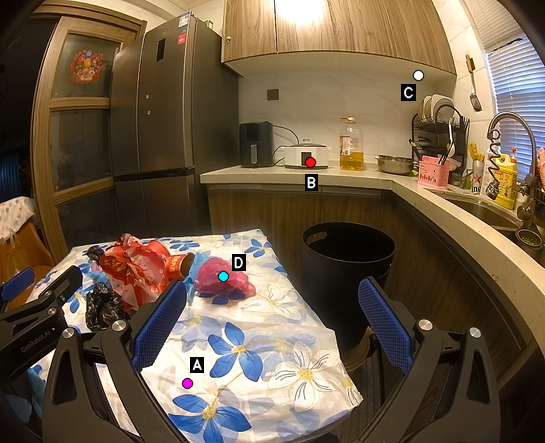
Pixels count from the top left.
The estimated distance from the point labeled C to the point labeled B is 42.2 inches.
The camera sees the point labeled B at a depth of 45.4 inches.
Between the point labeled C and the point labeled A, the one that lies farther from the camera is the point labeled C.
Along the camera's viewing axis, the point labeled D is 13.9 inches out.
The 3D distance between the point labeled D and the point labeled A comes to 7.6 inches.
